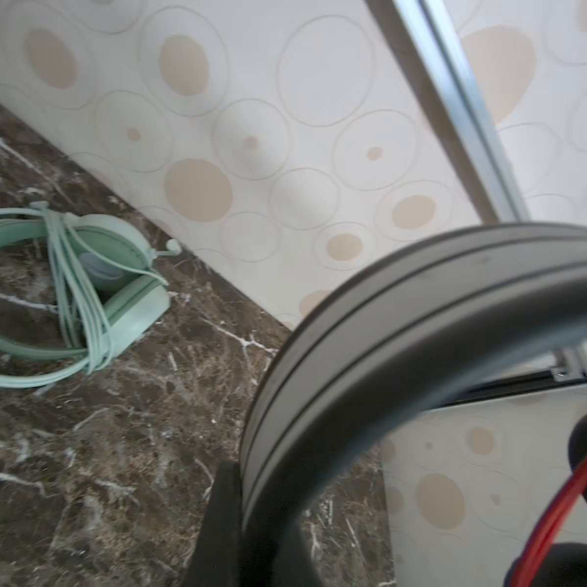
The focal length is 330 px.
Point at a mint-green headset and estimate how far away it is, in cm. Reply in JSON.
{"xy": [102, 258], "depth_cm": 35.4}
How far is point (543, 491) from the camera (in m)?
0.645
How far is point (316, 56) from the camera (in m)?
0.350
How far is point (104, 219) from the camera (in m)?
0.363
